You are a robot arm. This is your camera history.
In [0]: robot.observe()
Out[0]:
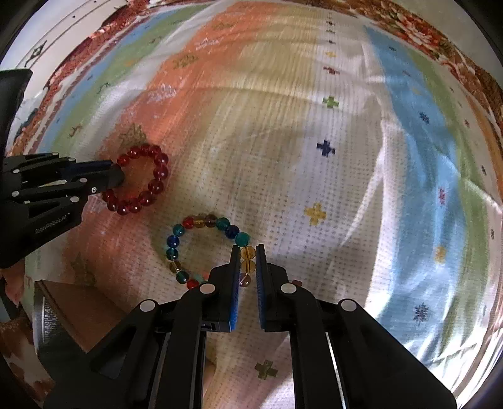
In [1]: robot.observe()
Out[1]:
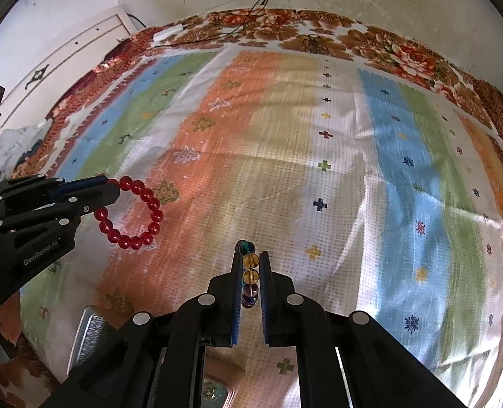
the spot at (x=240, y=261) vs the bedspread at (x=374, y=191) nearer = spot at (x=240, y=261)
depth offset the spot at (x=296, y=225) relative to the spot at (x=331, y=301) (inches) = 2
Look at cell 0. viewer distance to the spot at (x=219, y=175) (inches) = 6
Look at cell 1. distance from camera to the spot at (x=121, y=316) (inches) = 7
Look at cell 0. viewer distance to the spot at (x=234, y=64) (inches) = 7
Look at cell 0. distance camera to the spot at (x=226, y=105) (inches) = 7
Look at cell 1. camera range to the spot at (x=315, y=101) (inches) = 13
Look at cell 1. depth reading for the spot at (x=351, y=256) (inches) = 8
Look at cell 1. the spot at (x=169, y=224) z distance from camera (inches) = 9
